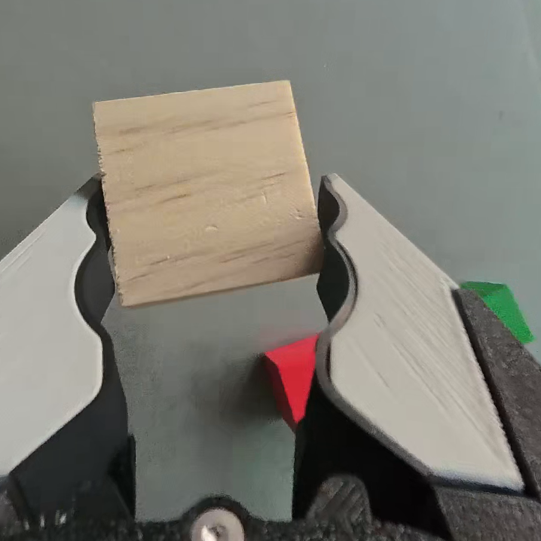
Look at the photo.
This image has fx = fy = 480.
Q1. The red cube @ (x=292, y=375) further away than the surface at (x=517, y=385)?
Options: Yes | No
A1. Yes

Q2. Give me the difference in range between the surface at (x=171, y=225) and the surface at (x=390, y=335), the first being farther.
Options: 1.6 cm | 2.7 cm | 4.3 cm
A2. 2.7 cm

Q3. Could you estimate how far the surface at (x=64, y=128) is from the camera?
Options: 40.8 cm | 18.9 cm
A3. 18.9 cm

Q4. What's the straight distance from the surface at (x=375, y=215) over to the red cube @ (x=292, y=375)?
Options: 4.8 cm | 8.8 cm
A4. 8.8 cm

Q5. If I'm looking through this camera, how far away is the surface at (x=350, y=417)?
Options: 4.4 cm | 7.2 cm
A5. 7.2 cm

